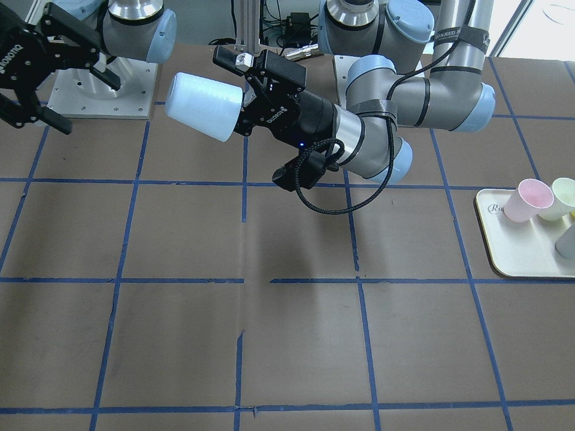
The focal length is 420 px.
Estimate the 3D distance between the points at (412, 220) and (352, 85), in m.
0.420
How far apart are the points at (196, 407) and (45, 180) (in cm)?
61.1
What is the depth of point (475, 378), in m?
0.778
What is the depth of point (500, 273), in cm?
88.5
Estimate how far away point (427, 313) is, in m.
0.836
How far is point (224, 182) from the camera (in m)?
0.967
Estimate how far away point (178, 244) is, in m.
0.891
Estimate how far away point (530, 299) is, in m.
0.864
